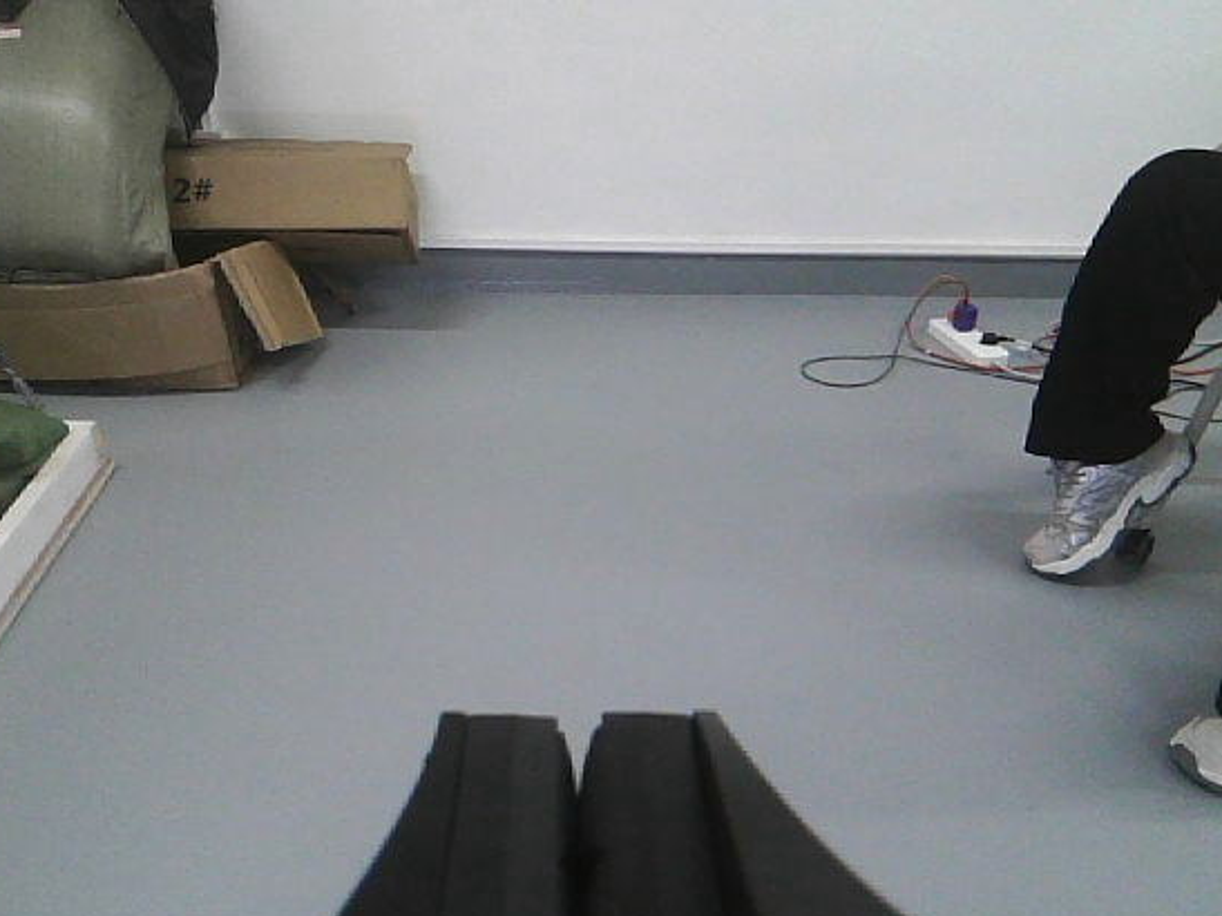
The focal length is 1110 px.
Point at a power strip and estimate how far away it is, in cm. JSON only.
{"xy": [963, 345], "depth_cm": 243.7}
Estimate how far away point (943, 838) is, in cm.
129.0
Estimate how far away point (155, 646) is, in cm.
155.4
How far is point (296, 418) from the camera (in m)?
2.152
